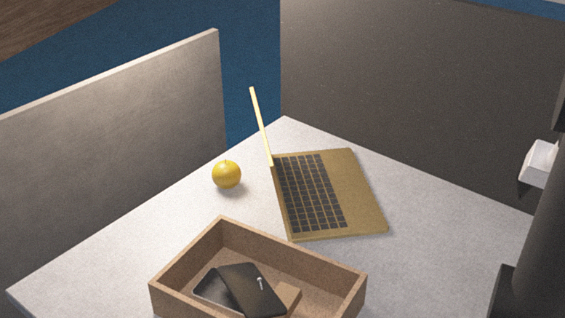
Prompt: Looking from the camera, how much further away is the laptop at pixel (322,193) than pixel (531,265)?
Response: Around 56.4 cm.

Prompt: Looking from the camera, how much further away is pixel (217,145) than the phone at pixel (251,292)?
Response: Around 80.2 cm.

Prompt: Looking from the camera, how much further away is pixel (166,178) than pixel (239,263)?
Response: Around 59.9 cm.

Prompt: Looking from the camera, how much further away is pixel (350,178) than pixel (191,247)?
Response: Around 26.9 cm.

